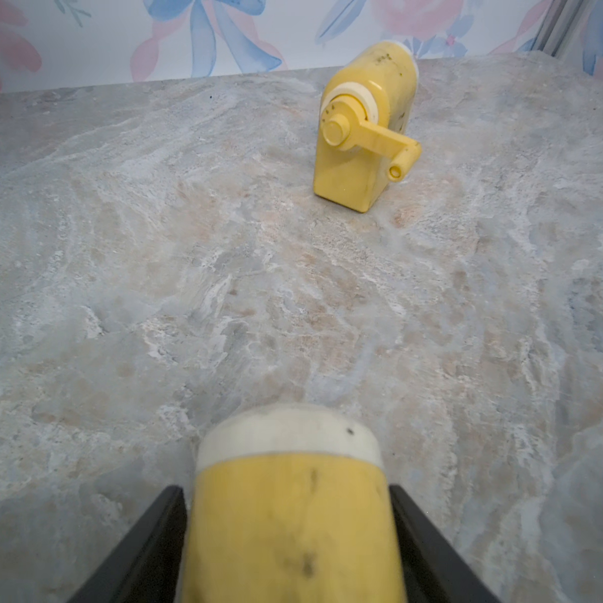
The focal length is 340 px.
Quick check: fingertips to the yellow sharpener at pixel x=367, y=156, along the approach axis, how far?

17.4 cm

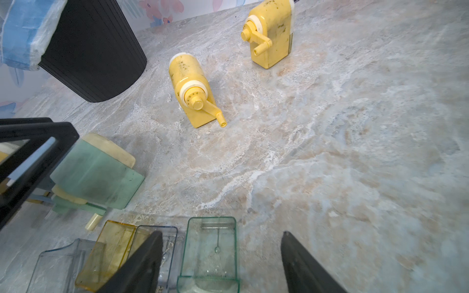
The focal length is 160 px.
Quick check: fingertips to the yellow sharpener at pixel x=194, y=96, along the approach axis, how far?

14.5 cm

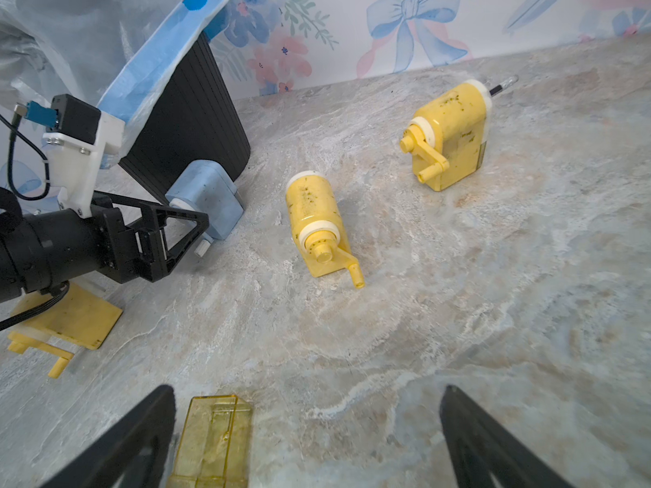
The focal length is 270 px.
Quick check: fingertips to the yellow pencil sharpener at pixel x=319, y=236, along the approach axis, how far?

14.2 cm

